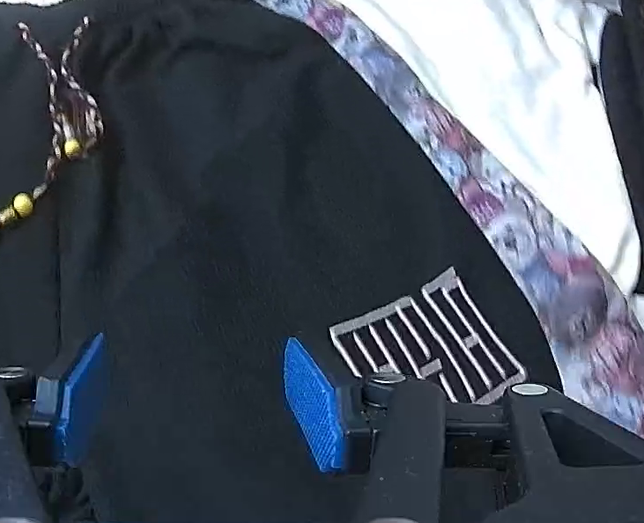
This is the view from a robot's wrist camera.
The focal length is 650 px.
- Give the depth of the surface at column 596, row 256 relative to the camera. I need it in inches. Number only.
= 14.9
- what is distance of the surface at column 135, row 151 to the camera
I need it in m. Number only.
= 0.387
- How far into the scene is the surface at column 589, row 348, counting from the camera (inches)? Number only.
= 13.9
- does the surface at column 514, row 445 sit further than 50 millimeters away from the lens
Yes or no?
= Yes
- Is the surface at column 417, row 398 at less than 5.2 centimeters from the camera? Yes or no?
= No
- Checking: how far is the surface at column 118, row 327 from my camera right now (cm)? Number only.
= 33.4
